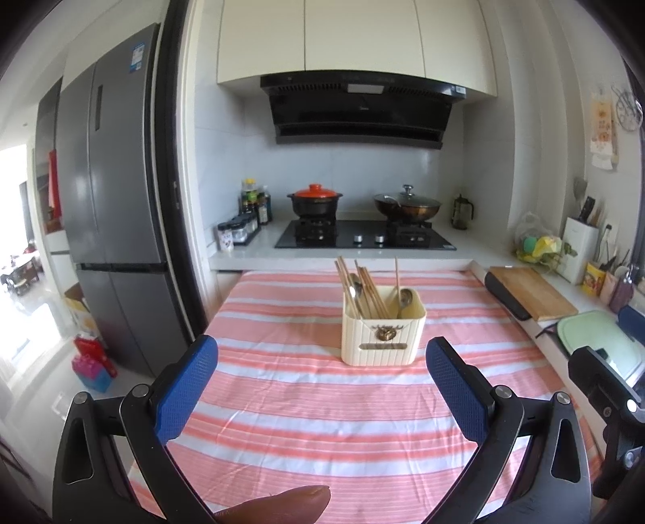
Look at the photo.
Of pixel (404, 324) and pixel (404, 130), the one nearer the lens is pixel (404, 324).
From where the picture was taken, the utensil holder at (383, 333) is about 43.9 cm away.
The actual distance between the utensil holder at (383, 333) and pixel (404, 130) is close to 107.4 cm.
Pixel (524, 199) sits 79.4 cm from the camera.
